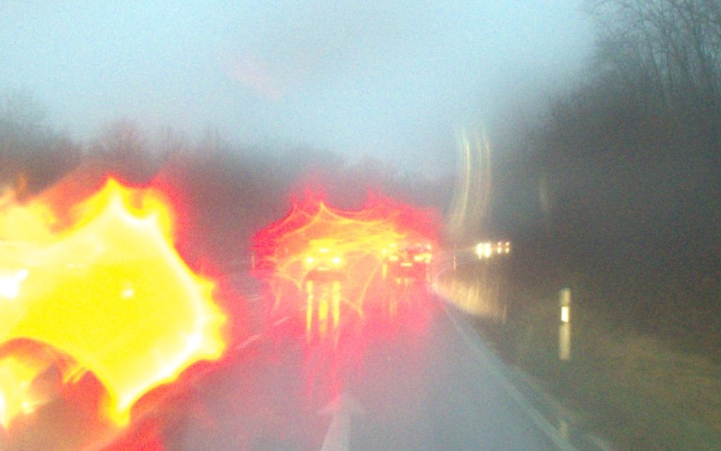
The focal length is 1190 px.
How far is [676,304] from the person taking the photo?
2705 centimetres

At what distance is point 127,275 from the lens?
11693mm

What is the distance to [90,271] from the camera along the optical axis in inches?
449

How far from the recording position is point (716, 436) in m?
9.44

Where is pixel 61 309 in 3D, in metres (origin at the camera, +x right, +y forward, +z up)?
(-2.83, 11.35, -0.75)

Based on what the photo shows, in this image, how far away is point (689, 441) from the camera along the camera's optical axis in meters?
9.43

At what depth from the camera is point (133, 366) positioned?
1135 centimetres

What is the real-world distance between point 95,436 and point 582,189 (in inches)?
1276

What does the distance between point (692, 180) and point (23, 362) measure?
20.0 meters

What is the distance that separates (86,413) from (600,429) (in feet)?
15.6

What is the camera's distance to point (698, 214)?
1112 inches

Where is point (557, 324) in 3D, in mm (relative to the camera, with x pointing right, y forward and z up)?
(2687, 16148, -1292)

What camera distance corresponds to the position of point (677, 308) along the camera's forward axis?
26.6 meters

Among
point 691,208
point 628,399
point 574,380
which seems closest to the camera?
point 628,399

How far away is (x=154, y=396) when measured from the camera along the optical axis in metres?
11.6

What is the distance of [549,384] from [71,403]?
5567 millimetres

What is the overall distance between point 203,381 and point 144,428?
261 cm

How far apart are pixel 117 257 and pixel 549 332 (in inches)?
265

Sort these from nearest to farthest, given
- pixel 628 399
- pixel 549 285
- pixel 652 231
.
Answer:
pixel 628 399, pixel 549 285, pixel 652 231

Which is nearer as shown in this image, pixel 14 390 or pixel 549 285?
pixel 14 390

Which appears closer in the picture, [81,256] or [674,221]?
[81,256]

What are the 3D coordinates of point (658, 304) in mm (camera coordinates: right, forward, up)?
(6999, 27716, -1771)

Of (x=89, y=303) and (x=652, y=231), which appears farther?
(x=652, y=231)
